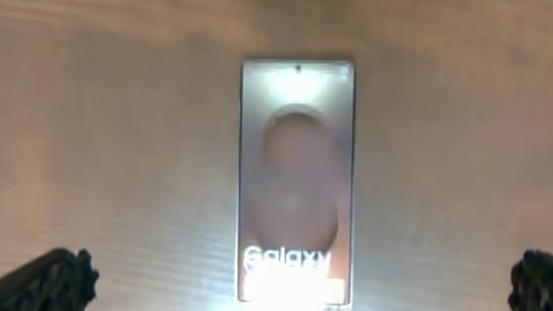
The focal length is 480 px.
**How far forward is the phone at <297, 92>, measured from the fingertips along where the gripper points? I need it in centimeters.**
22.1 cm

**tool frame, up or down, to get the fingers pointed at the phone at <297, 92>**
down

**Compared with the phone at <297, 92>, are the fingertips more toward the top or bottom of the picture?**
bottom

